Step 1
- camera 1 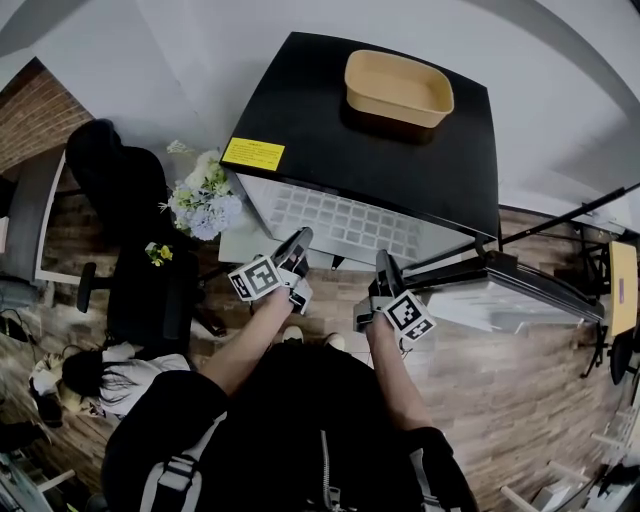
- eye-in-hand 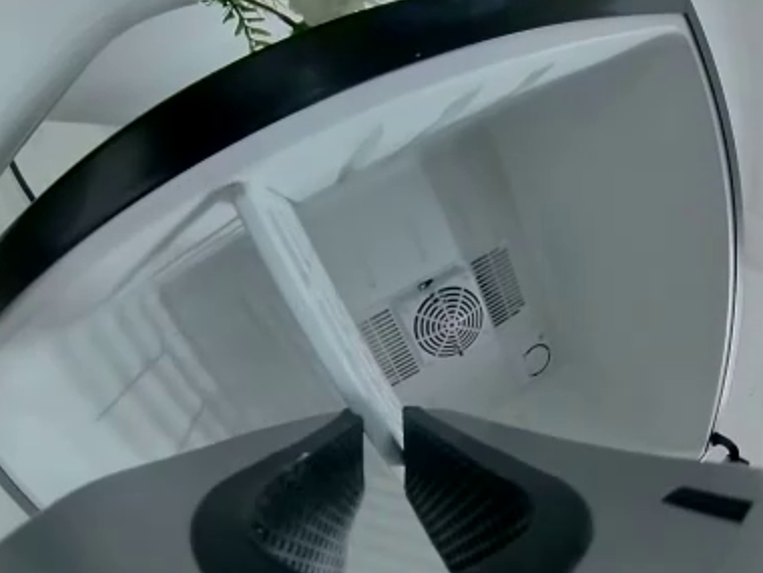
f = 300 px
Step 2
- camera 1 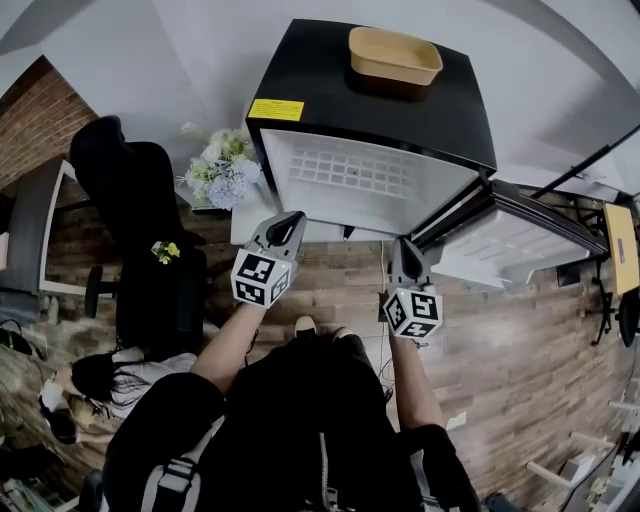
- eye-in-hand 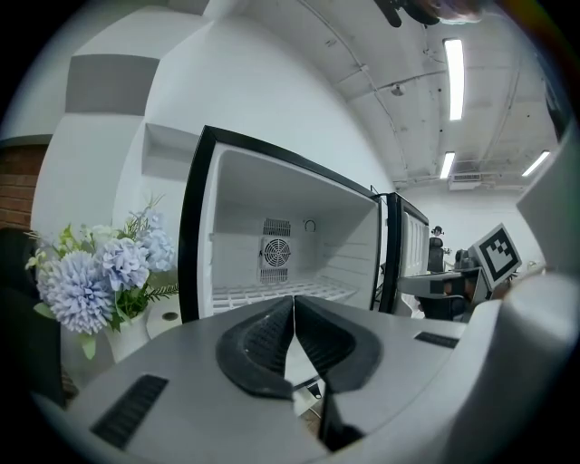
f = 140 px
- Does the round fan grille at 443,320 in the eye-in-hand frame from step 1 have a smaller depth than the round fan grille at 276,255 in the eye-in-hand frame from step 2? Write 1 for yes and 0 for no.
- 1
